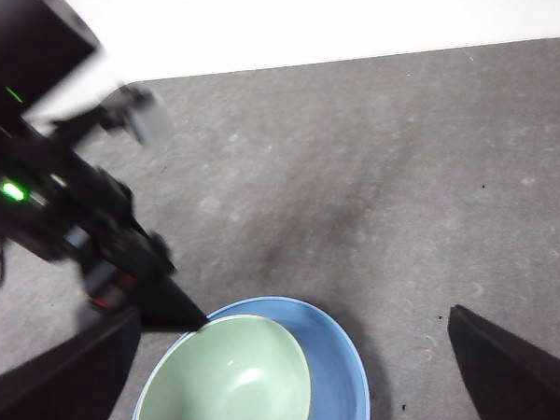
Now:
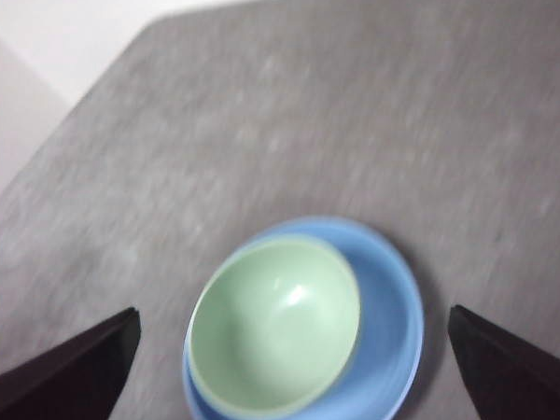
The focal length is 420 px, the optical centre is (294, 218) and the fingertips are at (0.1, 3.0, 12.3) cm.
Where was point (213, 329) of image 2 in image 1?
[162, 410]
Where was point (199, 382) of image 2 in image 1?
out of view
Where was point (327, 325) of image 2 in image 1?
[279, 408]
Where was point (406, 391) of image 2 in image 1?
out of view
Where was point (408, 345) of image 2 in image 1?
out of view
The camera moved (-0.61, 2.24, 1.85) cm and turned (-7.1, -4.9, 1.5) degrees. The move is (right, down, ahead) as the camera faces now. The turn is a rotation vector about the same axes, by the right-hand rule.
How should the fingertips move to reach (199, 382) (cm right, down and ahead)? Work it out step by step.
In image 1: out of view, so can't triangulate
Depth ≈ 29.7 cm
Right of the camera = (x − centre x) × depth / focal length = (199 − 294) × 29.7 / 420 = -6.7 cm
Down from the camera = (y − centre y) × depth / focal length = (382 − 218) × 29.7 / 420 = 11.6 cm
Offset = (right, down, depth) − fingertips = (-6.7, 11.6, 29.7) − (0.1, 3.0, 12.3) = (-6.8, 8.6, 17.4) cm
Would the fingertips close on that exact spot? no
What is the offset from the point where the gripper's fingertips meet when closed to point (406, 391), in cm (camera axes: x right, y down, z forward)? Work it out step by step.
In image 1: out of view, so can't triangulate
Depth ≈ 27.5 cm
Right of the camera = (x − centre x) × depth / focal length = (406 − 294) × 27.5 / 420 = 7.3 cm
Down from the camera = (y − centre y) × depth / focal length = (391 − 218) × 27.5 / 420 = 11.3 cm
Offset = (right, down, depth) − fingertips = (7.3, 11.3, 27.5) − (0.1, 3.0, 12.3) = (7.2, 8.3, 15.2) cm
Would the fingertips close on that exact spot? no
